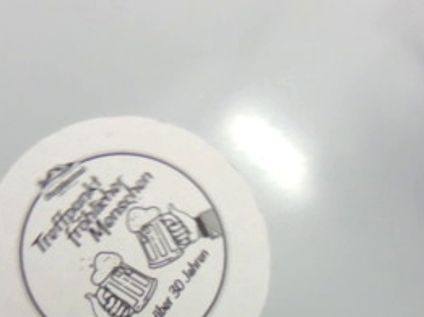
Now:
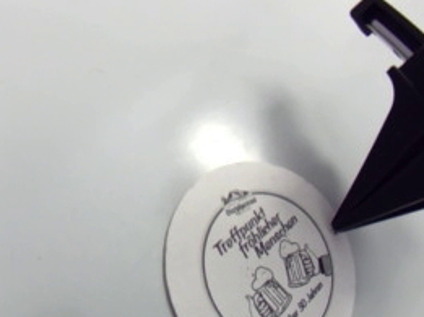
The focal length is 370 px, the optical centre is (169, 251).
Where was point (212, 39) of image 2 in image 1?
out of view
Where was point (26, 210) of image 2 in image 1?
[9, 126]
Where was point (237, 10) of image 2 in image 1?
out of view
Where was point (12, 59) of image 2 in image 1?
[4, 5]
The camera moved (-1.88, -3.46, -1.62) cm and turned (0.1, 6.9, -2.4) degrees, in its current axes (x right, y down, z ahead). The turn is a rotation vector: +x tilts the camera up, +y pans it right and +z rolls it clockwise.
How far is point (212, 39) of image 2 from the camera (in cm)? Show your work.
In image 1: out of view, so can't triangulate
Depth by eye ~ 18.3 cm
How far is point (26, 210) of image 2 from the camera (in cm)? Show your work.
In image 1: (9, 126)
Lens distortion: too large to triangulate
Depth by eye ~ 13.4 cm
